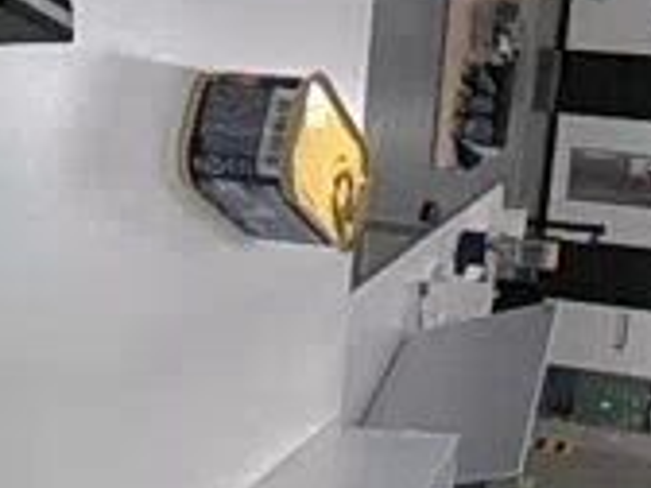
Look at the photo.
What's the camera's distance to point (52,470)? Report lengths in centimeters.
About 29 cm
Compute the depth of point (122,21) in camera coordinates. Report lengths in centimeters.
About 30 cm
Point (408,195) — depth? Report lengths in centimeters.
About 411 cm
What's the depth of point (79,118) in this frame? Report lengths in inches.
About 11 in
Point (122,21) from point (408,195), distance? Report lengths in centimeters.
About 384 cm
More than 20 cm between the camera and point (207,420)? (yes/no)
Yes
